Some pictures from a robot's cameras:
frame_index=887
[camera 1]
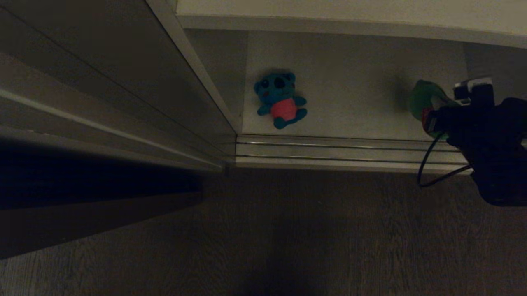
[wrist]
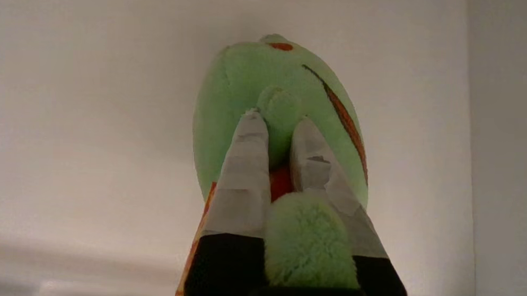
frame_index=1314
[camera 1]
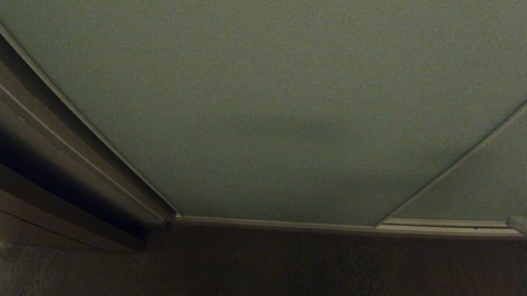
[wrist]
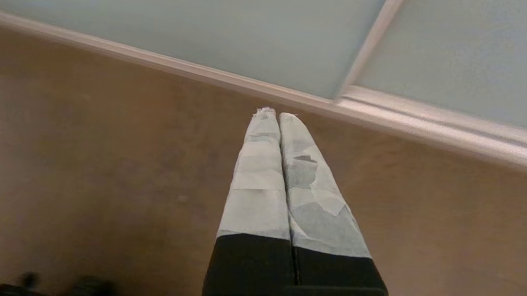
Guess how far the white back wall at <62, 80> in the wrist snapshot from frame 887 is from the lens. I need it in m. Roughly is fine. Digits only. 0.26
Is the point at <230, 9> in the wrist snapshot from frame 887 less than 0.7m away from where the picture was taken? yes
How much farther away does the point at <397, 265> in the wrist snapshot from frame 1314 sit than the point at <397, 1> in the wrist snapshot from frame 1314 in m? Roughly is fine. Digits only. 0.39
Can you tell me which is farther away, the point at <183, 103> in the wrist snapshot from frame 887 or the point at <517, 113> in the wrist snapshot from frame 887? point at <517, 113> in the wrist snapshot from frame 887
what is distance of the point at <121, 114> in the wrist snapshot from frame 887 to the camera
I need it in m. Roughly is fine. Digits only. 0.27
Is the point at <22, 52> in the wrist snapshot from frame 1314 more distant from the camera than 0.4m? yes
